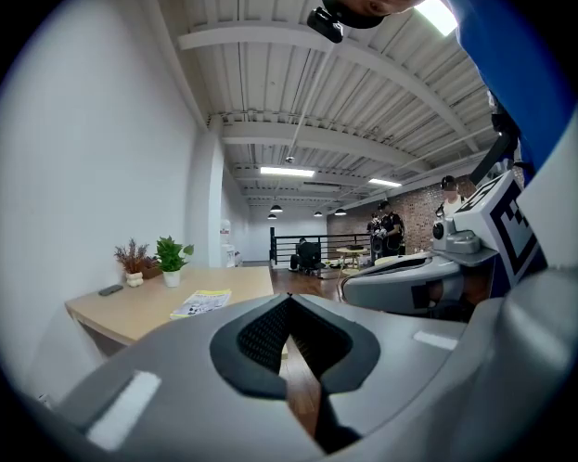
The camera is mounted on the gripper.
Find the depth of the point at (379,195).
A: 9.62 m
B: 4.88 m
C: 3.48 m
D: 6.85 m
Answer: B
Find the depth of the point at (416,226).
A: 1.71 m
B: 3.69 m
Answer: B
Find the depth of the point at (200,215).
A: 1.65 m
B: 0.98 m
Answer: A
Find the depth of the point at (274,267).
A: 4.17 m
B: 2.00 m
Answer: A
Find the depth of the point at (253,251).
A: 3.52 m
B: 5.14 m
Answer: B
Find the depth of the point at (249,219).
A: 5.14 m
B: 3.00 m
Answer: A
